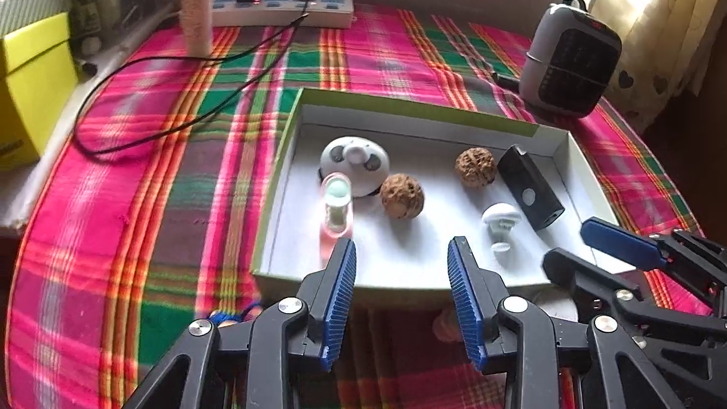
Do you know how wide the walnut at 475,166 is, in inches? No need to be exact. 1 in
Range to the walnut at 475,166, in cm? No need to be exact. 21 cm
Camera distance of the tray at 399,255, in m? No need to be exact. 0.18 m
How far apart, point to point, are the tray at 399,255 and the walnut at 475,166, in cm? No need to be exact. 8 cm
